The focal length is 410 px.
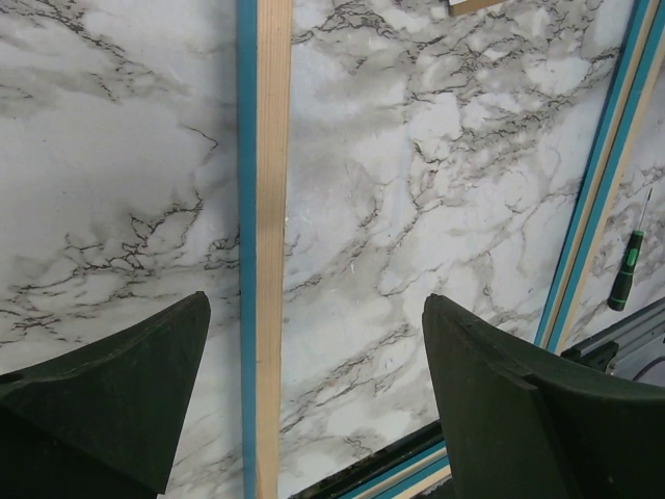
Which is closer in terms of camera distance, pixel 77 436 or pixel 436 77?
pixel 77 436

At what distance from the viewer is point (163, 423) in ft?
0.351

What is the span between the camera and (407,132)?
0.768 ft

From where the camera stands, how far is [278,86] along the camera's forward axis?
6.70 inches

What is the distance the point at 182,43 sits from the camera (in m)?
0.158

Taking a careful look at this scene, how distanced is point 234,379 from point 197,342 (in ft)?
0.334

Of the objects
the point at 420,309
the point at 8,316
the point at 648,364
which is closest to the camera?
the point at 8,316

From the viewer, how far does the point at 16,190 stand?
14.6 cm

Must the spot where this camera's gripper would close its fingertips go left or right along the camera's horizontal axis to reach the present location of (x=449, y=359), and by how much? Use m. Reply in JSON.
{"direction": "right", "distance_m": 0.039}

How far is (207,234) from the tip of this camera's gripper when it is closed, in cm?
7.3

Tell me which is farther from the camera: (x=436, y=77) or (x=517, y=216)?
(x=517, y=216)

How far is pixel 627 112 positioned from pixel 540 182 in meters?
0.099

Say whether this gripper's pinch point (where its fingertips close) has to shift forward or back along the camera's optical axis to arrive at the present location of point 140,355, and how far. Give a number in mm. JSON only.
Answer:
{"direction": "back", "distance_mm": 54}

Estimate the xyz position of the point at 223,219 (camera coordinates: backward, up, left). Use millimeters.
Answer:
(-192, 16, 53)

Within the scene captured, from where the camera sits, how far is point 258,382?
22.1 centimetres

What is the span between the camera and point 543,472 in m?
0.067

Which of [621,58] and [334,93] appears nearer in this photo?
[334,93]

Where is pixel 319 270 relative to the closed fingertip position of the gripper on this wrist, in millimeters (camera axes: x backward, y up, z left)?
(-85, 9, 3)

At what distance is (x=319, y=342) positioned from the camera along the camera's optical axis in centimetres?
25.4

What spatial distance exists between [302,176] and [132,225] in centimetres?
8.3

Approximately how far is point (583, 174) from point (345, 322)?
26.2 cm

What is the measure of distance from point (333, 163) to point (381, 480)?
279 millimetres

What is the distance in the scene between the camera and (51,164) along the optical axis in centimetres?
14.8

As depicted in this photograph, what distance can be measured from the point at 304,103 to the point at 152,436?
0.153m

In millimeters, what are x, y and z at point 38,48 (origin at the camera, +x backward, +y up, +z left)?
(-136, 69, 100)

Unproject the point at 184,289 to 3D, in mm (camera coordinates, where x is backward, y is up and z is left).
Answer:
(-194, -17, 72)

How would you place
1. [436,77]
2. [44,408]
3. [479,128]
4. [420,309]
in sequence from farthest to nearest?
[420,309]
[479,128]
[436,77]
[44,408]
